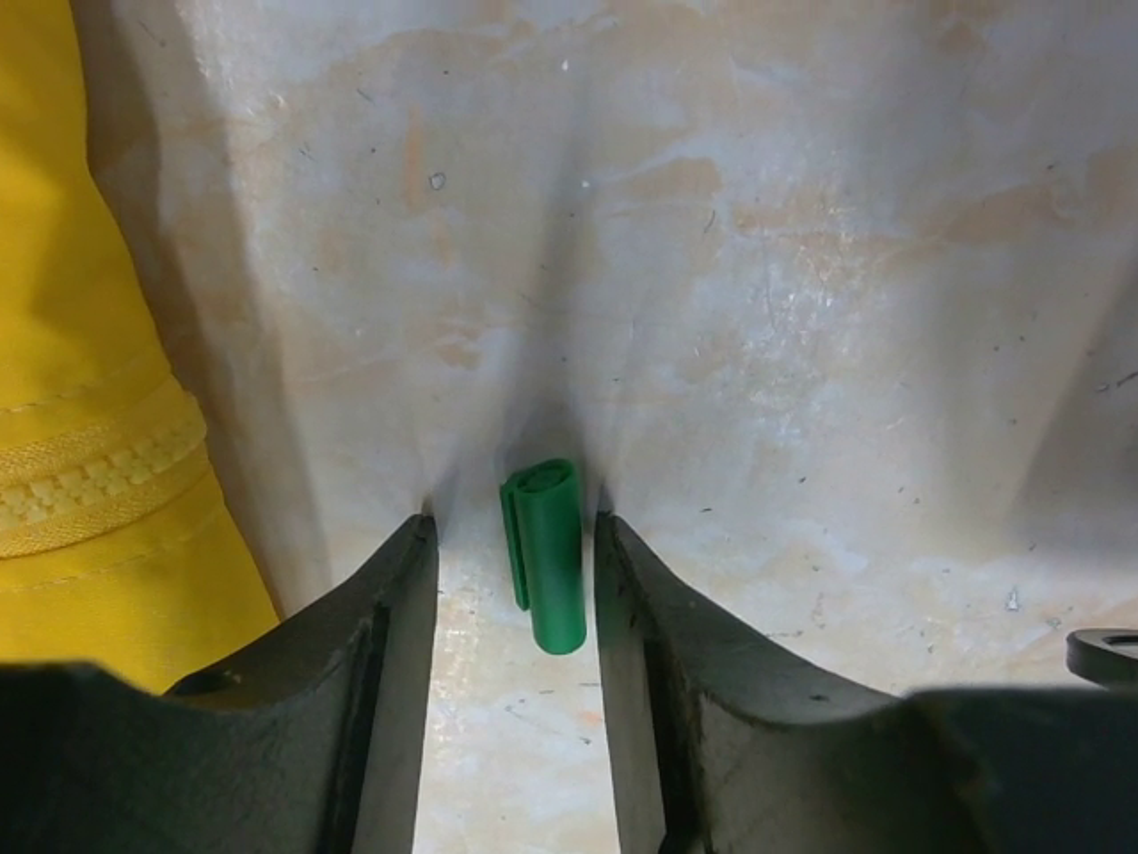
Locate a green marker cap and estimate the distance from the camera (centimetres). Write "NOT_FOUND" for anything that's not in the picture.
<544, 555>, 14.2 cm
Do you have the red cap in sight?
no
